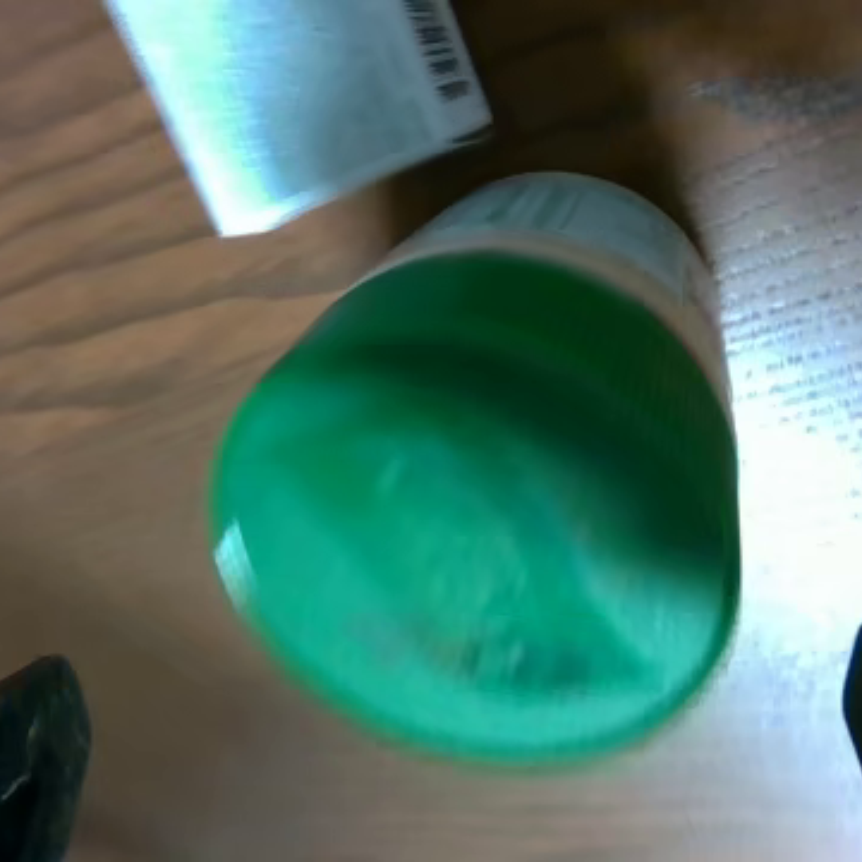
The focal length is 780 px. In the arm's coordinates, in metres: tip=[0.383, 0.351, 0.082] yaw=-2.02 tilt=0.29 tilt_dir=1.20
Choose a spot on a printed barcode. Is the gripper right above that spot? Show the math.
Printed barcode: pixel (441, 46)
Going straight down, the gripper lands at: (459, 673)
Gap right in the picture ≈ -0.022 m
Gap up in the picture ≈ 0.074 m
Picture right, in the arm's axes = (cos(yaw), sin(yaw)) = (cos(-2.02), sin(-2.02)) = (-0.434, -0.901)
Picture up, in the arm's axes = (-sin(yaw), cos(yaw)) = (0.901, -0.434)
Move = gap right * picture right + gap up * picture up = -0.022 * (-0.434, -0.901) + 0.074 * (0.901, -0.434) = (0.076, -0.012) m
Target = tip + move = (0.383, 0.351) + (0.076, -0.012) = (0.459, 0.339) m
Length of the move = sqrt(0.076^2 + (-0.012)^2) = 0.077 m
Lined up (within 0.02 m)? 0.077 >= 0.02, so no
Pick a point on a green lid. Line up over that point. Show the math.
Green lid: pixel (477, 501)
Going straight down, the gripper lands at: (459, 673)
Gap right in the picture ≈ 0.002 m
Gap up in the picture ≈ 0.028 m
Picture right, in the arm's axes = (cos(yaw), sin(yaw)) = (cos(-2.02), sin(-2.02)) = (-0.434, -0.901)
Picture up, in the arm's axes = (-sin(yaw), cos(yaw)) = (0.901, -0.434)
Move = gap right * picture right + gap up * picture up = 0.002 * (-0.434, -0.901) + 0.028 * (0.901, -0.434) = (0.024, -0.014) m
Target = tip + move = (0.383, 0.351) + (0.024, -0.014) = (0.407, 0.337) m
Length of the move = sqrt(0.024^2 + (-0.014)^2) = 0.028 m
Lined up before moving (within 0.02 m)? 0.028 >= 0.02, so no
